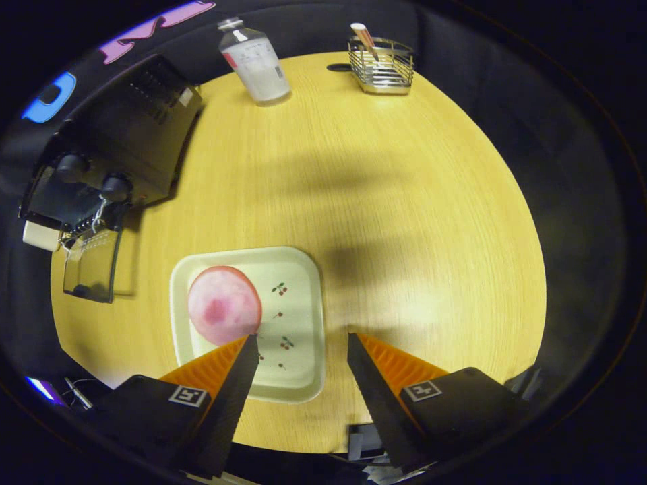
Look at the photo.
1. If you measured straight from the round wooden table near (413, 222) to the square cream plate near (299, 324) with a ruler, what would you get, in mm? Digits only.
136
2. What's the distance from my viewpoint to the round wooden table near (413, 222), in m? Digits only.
0.176
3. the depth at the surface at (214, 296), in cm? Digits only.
18.1
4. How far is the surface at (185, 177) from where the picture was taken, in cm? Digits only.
23.5
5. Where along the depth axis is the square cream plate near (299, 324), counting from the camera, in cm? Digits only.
16.9
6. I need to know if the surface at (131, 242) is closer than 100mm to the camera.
No
